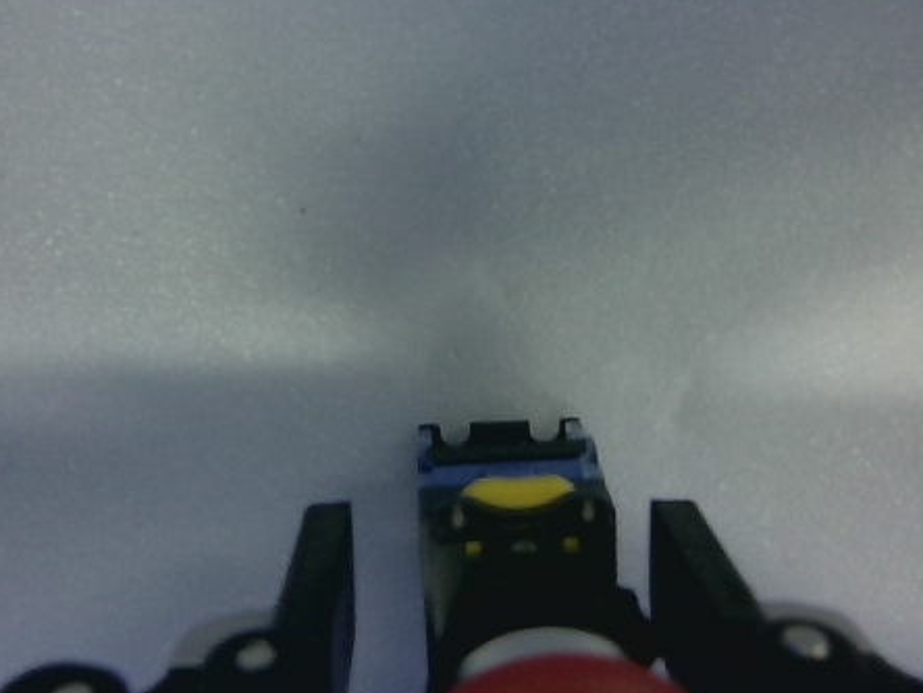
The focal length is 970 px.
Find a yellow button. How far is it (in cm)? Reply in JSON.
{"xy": [541, 490], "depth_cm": 14.2}
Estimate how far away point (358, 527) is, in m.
0.178
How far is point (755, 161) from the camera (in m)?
0.172
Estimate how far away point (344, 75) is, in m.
0.170
